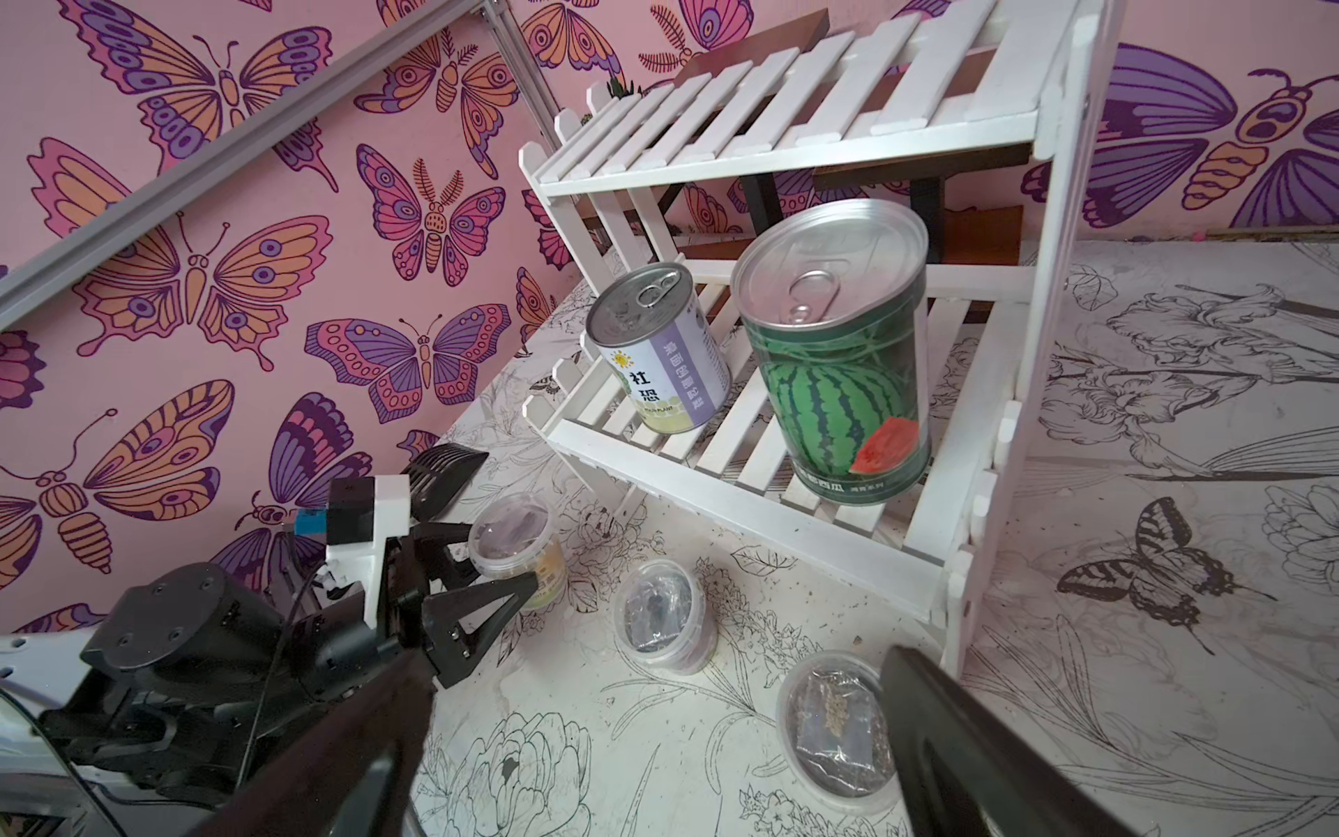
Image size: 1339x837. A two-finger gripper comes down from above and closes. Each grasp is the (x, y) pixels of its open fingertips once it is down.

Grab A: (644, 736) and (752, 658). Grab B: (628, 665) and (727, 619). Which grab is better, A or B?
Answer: B

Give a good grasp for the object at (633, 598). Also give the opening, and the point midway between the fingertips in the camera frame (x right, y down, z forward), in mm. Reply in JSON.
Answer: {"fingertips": [[633, 678], [708, 574]], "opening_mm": 89, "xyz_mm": [11, 151, 357]}

